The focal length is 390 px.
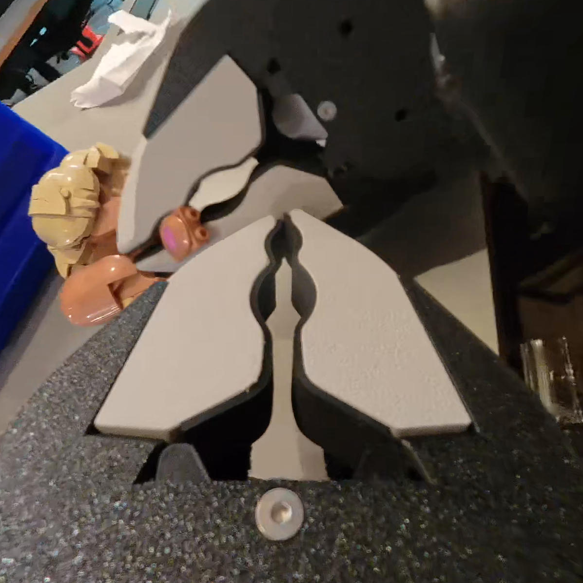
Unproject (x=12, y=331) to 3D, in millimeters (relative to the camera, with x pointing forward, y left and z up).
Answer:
(319, 226, -29)

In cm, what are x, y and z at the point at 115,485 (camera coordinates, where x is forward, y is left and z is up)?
(6.0, 2.5, -2.7)

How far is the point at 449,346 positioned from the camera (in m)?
0.080

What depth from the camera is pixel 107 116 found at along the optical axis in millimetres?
418

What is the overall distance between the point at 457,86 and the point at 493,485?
0.055m

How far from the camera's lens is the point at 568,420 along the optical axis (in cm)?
13.6

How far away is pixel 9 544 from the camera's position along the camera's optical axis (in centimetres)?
5.4

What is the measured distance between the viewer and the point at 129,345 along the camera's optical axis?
0.079 meters

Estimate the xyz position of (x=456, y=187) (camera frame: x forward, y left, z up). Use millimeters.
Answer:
(172, -74, 48)

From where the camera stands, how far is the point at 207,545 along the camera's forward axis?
2.00 inches

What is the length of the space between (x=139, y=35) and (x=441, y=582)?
22.92 inches

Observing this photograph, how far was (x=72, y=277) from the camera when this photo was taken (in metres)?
0.214

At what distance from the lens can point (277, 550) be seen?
0.051 meters

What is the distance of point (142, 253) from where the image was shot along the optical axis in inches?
6.34

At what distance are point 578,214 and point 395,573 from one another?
48mm
